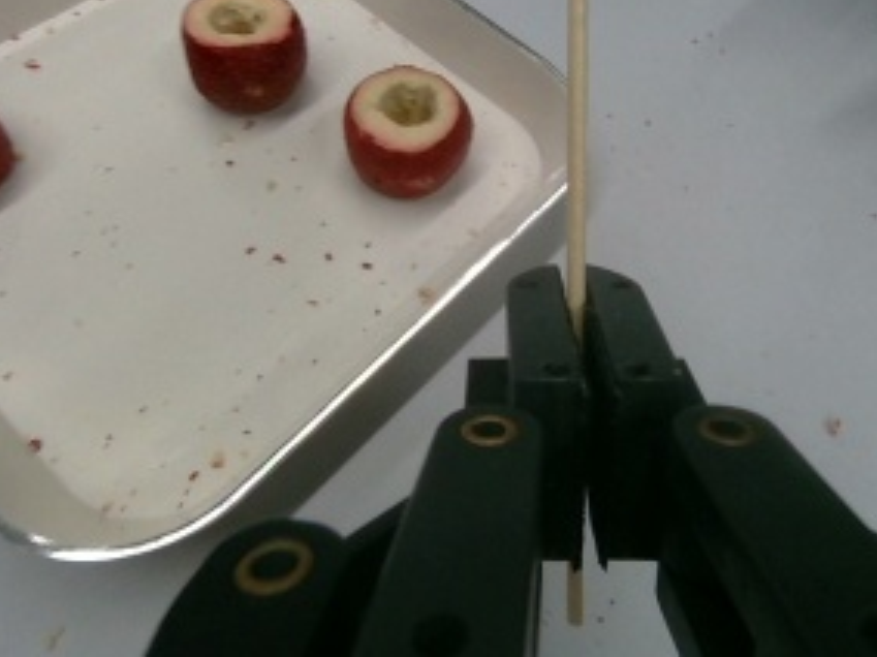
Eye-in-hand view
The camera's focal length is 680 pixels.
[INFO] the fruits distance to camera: 15.4 cm
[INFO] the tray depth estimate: 14.5 cm
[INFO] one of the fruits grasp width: 2.8 cm
